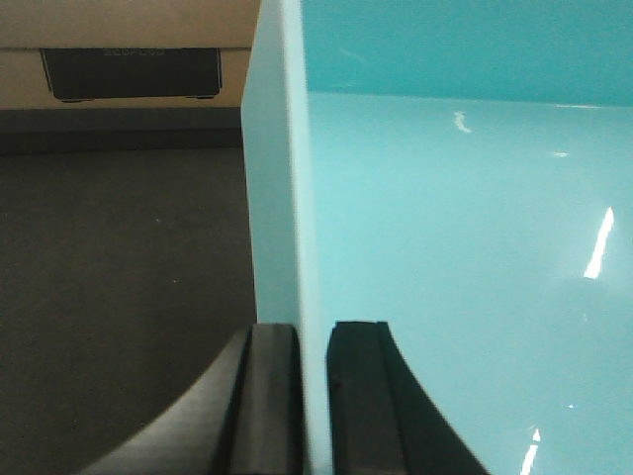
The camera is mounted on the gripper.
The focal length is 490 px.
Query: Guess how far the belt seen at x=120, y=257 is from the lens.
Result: ~64.6 cm
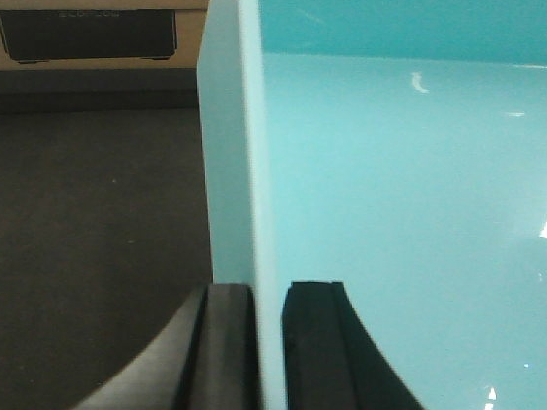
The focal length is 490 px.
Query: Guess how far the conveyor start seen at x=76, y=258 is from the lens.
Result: ~59.4 cm
